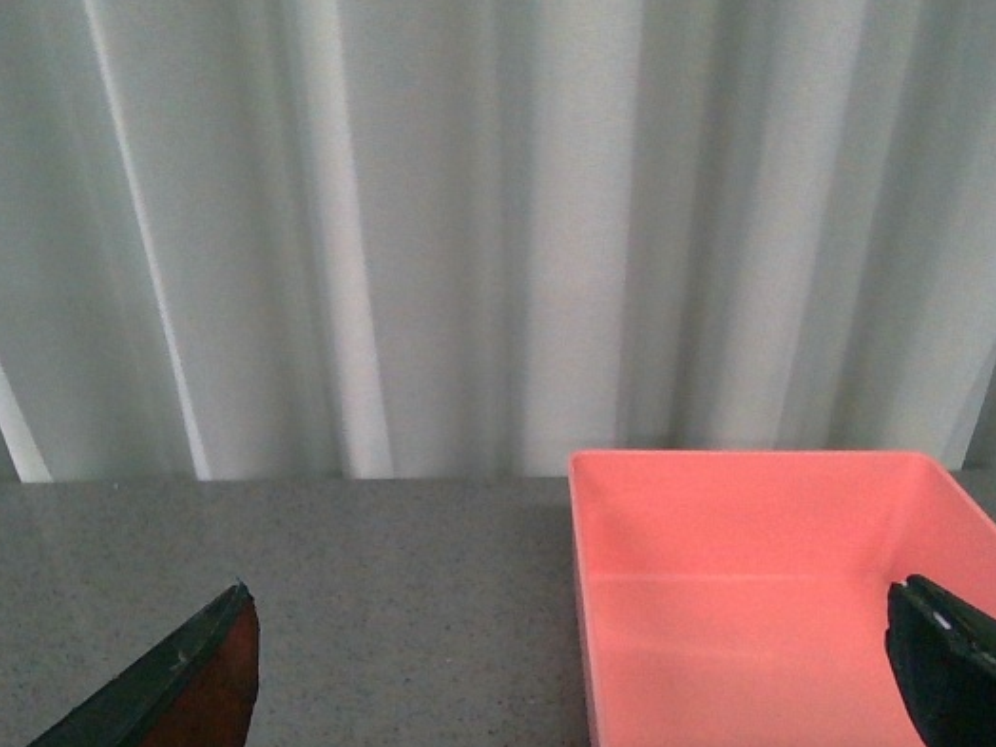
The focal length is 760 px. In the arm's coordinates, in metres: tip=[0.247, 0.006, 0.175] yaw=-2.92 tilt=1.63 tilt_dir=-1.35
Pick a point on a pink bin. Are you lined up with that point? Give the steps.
Pink bin: at (757, 746)
Where the gripper would land if it went straight down: below the picture
Offset right in the picture ~ 0.135 m
Offset up in the picture ~ 0.222 m
Picture right, in the arm's axes = (cos(yaw), sin(yaw)) = (cos(-2.92), sin(-2.92)) = (-0.976, -0.220)
Picture up, in the arm's axes = (-sin(yaw), cos(yaw)) = (0.220, -0.976)
Move = offset right * picture right + offset up * picture up = 0.135 * (-0.976, -0.220) + 0.222 * (0.220, -0.976) = (-0.083, -0.246) m
Target = tip + move = (0.247, 0.006) + (-0.083, -0.246) = (0.164, -0.240) m
Length of the move = sqrt((-0.083)**2 + (-0.246)**2) = 0.260 m
Lined up (within 0.02 m)? 0.260 >= 0.02, so no
